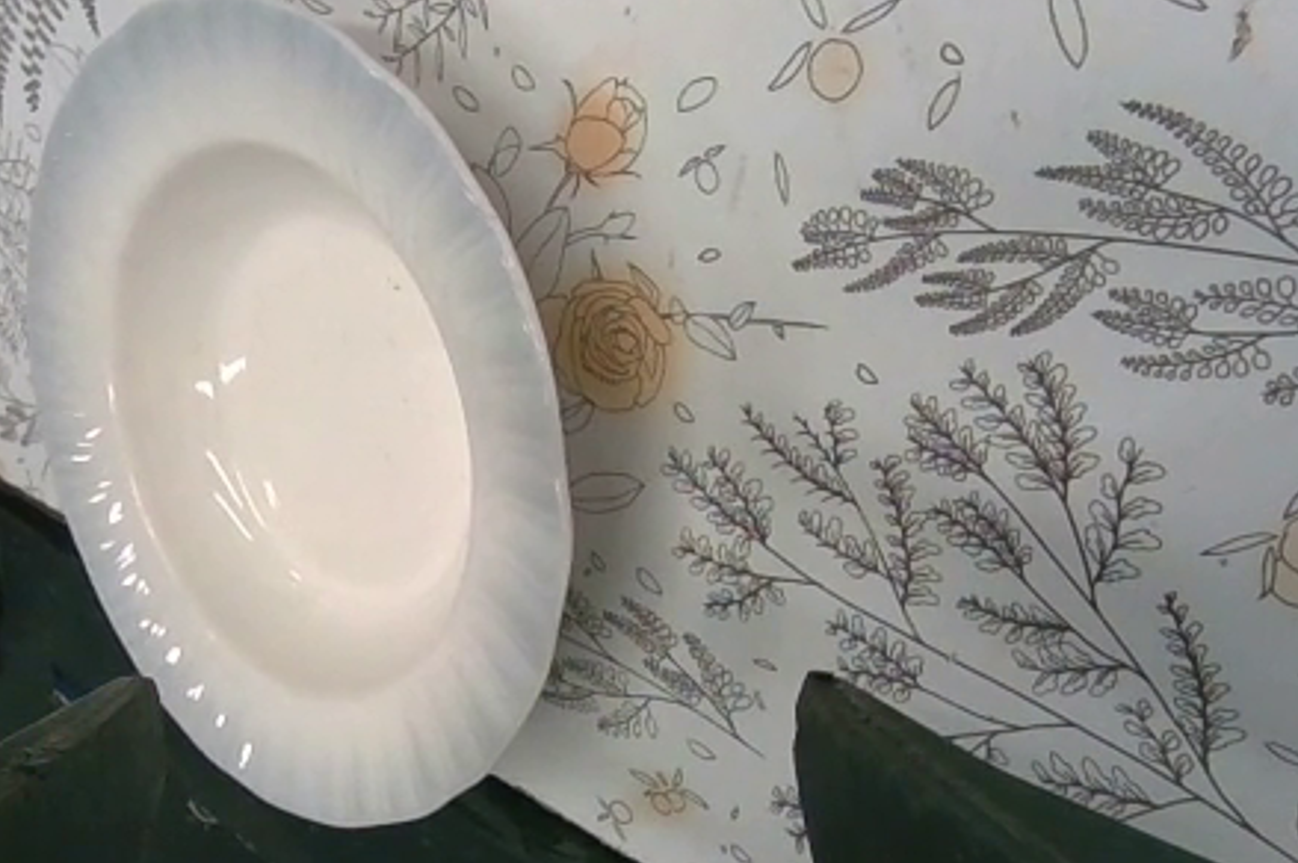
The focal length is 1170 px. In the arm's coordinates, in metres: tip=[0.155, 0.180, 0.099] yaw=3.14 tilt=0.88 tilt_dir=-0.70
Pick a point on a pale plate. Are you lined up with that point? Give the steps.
Pale plate: at (288, 347)
Spot straight below the gripper: (812, 535)
Offset right in the image ~ -0.135 m
Offset up in the image ~ 0.020 m
Image right, in the arm's axes = (cos(yaw), sin(yaw)) = (cos(3.14), sin(3.14)) = (-1.000, 0.002)
Image up, in the arm's axes = (-sin(yaw), cos(yaw)) = (-0.002, -1.000)
Move = offset right * image right + offset up * image up = -0.135 * (-1.000, 0.002) + 0.020 * (-0.002, -1.000) = (0.135, -0.020) m
Goal = tip + move = (0.155, 0.180) + (0.135, -0.020) = (0.290, 0.160) m
Length of the move = sqrt(0.135**2 + (-0.020)**2) = 0.136 m
Lined up (within 0.02 m)? 0.136 >= 0.02, so no
